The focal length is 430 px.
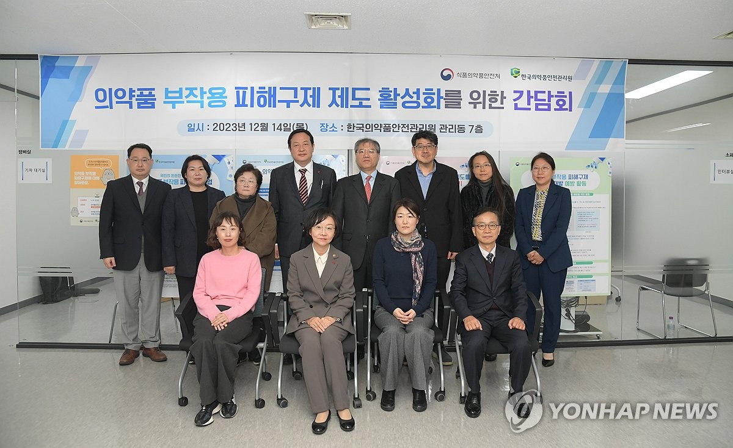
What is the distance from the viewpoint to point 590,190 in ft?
14.1

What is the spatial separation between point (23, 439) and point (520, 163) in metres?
4.47

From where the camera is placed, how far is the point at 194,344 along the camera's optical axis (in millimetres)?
2883

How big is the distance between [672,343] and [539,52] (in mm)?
3270

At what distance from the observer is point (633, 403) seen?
3.11 metres

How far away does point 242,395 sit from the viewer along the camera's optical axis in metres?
3.24

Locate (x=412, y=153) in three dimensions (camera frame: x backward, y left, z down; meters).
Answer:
(-4.22, -0.45, -0.70)

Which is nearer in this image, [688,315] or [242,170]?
[242,170]

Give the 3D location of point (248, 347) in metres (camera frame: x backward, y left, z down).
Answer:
(-2.99, 0.83, 0.87)

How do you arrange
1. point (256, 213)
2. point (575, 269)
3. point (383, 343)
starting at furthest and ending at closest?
point (575, 269) > point (256, 213) > point (383, 343)

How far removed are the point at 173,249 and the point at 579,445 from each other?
11.3 feet

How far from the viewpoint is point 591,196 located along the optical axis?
431cm

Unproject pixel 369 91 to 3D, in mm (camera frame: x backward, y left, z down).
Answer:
(-4223, -33, -1309)

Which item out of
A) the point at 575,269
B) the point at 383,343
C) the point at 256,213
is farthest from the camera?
the point at 575,269

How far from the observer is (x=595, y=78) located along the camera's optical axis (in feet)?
14.2

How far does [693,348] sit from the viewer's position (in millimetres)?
4281

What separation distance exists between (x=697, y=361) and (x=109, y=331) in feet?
18.6

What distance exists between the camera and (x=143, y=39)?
12.8 ft

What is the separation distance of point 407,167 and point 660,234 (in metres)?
2.80

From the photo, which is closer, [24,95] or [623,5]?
[623,5]

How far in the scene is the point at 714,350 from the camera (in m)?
4.24

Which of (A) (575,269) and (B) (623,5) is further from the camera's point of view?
(A) (575,269)

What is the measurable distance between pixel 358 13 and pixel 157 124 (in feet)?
7.50
